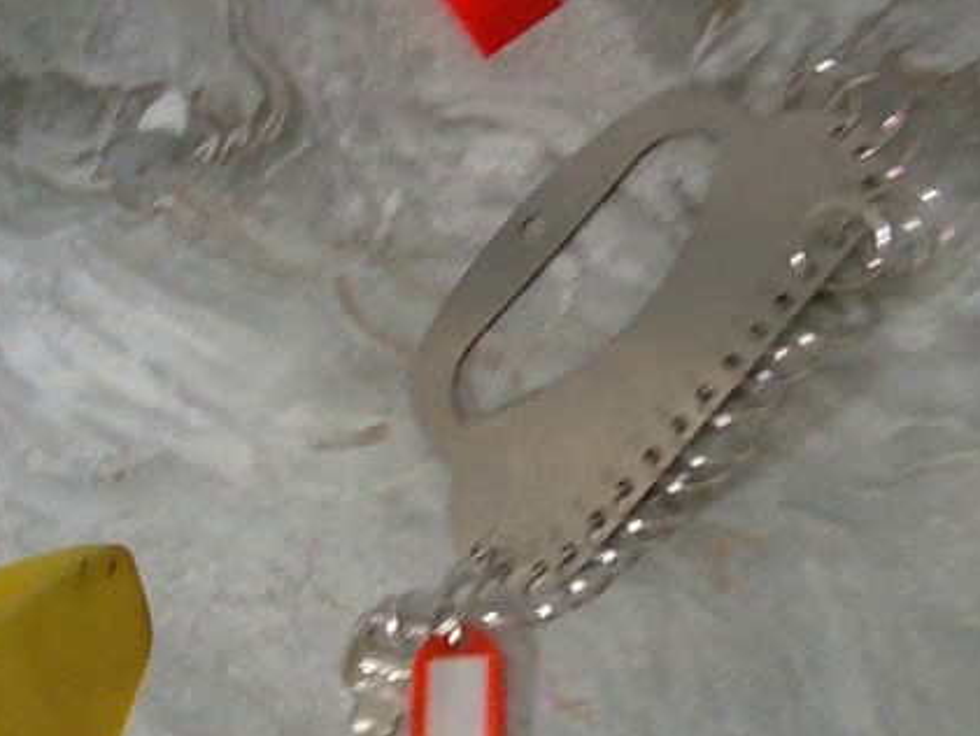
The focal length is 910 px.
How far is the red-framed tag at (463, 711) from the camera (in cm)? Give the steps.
Actual size ≈ 2.4 cm
Edges: (408, 711), (506, 711)
Size in pixels = 506 - 408 = 98 px
Distance from the camera = focal length · actual size / size in pixels = 910 · 2.4 / 98 = 22.3 cm
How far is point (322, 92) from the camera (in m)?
0.303
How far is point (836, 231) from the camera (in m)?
0.234
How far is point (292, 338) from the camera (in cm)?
26.8
